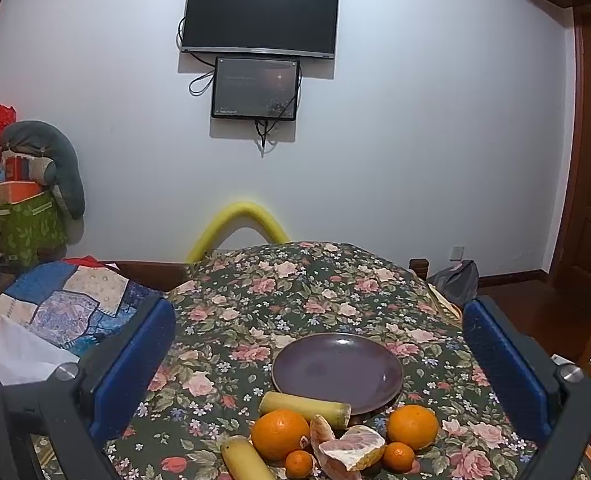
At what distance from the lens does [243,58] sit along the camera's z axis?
1.410 metres

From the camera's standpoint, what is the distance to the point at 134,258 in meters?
1.722

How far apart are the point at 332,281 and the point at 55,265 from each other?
930mm

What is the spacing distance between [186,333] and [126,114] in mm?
1308

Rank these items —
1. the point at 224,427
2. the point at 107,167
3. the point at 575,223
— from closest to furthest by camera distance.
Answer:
the point at 224,427 → the point at 107,167 → the point at 575,223

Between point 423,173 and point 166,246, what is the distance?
142.7cm

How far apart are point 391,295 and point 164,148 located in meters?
1.301

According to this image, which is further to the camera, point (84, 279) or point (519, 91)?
point (519, 91)

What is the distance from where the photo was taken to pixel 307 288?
0.793m

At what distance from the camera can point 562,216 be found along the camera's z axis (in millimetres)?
1898

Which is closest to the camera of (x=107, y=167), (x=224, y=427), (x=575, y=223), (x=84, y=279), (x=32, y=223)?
(x=224, y=427)

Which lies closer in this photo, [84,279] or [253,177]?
[84,279]

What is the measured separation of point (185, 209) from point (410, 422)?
1.533 metres

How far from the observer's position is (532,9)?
1485 mm

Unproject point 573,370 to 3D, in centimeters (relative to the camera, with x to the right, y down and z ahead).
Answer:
(7.1, 3.7, 6.4)

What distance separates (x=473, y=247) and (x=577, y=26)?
5.805 feet

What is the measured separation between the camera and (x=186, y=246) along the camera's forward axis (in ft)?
5.689

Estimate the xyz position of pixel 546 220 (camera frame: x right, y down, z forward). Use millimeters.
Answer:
(1774, -93, 1990)

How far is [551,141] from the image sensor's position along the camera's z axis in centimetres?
179.6

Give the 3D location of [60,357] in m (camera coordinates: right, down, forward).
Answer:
(-0.488, 0.256, 0.567)

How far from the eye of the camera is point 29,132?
1.280m

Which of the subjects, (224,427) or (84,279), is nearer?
(224,427)

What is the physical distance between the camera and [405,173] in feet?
5.751
